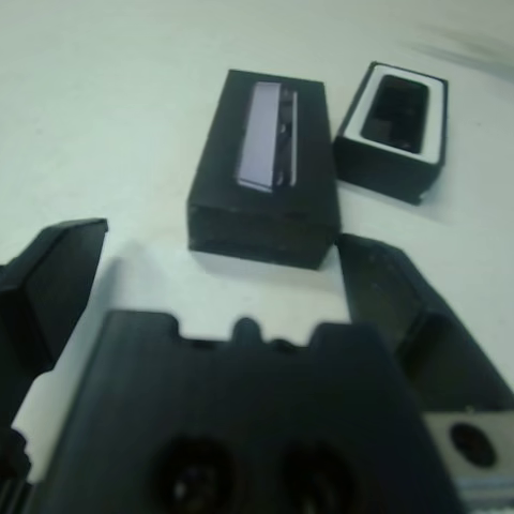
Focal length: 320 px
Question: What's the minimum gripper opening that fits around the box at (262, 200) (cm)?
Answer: About 5.5 centimetres

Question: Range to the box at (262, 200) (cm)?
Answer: About 11.7 centimetres

